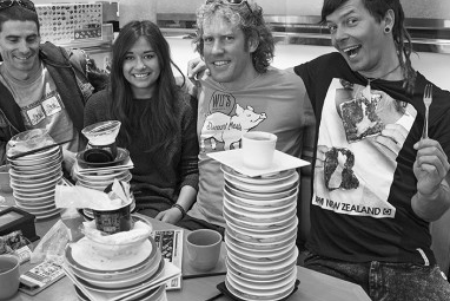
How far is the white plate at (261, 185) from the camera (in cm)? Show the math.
Opposite edges: (224, 185), (297, 183)
Physical span ≈ 17.4 cm
Span in pixels = √((297 - 224)² + (185 - 183)²) = 73 px
Focal length ≈ 480 px
Depth = focal length × physical span / span in pixels = 480 × 17.4 / 73 = 114.4 cm
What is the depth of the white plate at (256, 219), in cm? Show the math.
Opposite edges: (224, 220), (297, 220)
Physical span ≈ 17.4 cm
Span in pixels = 297 - 224 = 73 px
Depth = focal length × physical span / span in pixels = 480 × 17.4 / 73 = 114.4 cm
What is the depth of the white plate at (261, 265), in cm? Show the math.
Opposite edges: (225, 261), (296, 260)
Physical span ≈ 17.4 cm
Span in pixels = √((296 - 225)² + (261 - 260)²) = 71 px
Depth = focal length × physical span / span in pixels = 480 × 17.4 / 71 = 117.6 cm
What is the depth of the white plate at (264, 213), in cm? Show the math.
Opposite edges: (223, 211), (296, 214)
Physical span ≈ 17.4 cm
Span in pixels = √((296 - 223)² + (214 - 211)²) = 73 px
Depth = focal length × physical span / span in pixels = 480 × 17.4 / 73 = 114.4 cm
